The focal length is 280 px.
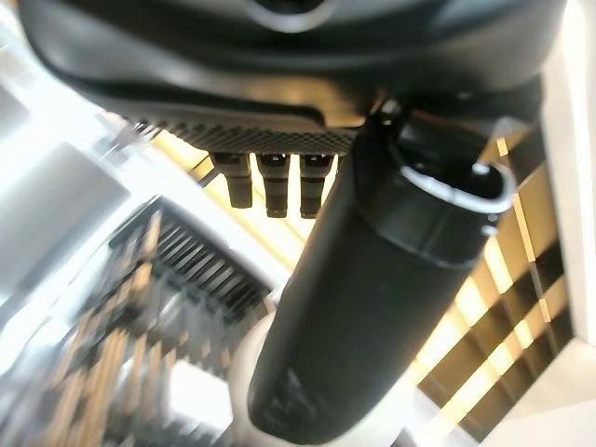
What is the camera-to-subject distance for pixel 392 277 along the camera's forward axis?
64 mm

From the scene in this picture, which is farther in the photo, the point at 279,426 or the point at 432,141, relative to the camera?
the point at 279,426

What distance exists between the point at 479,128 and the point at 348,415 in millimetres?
81

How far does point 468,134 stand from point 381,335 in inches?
1.94

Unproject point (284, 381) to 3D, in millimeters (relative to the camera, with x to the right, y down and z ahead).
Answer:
(-8, 43, 82)

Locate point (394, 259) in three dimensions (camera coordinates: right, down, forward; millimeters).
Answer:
(18, 5, 62)

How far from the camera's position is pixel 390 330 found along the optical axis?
7.0 cm

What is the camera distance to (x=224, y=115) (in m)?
0.06

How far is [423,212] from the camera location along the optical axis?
0.189 feet

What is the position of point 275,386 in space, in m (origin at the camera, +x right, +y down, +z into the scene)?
(-0.011, 0.045, 0.084)

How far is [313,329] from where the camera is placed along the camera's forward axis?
0.07 metres

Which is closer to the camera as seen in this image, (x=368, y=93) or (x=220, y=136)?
(x=368, y=93)

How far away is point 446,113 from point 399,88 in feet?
0.03

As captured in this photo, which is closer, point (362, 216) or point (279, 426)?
point (362, 216)

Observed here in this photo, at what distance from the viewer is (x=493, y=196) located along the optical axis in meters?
0.06

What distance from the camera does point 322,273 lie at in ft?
0.23

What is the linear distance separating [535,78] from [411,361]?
0.07 m

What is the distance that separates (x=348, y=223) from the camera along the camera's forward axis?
0.210 feet

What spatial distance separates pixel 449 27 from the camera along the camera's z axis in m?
0.04
